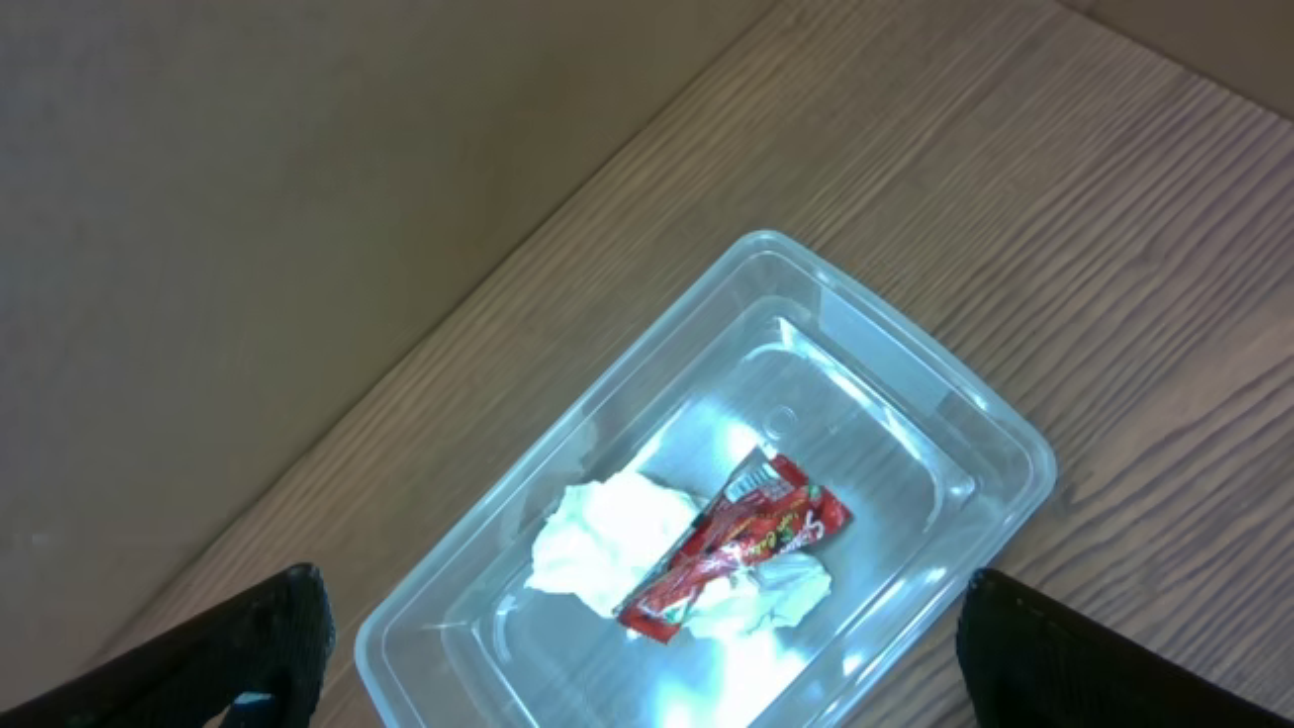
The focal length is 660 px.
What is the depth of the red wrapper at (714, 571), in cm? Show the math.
Actual span ≈ 12.2 cm
Edges: (650, 636), (806, 480)
Span in the image = √((806 - 650)² + (636 - 480)²) = 221 px
Distance from the camera = focal length × actual span / span in the image = 660 × 12.2 / 221 = 36.4 cm
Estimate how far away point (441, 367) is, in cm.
50.1
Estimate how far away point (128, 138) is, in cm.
28.0
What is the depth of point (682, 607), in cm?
34.9
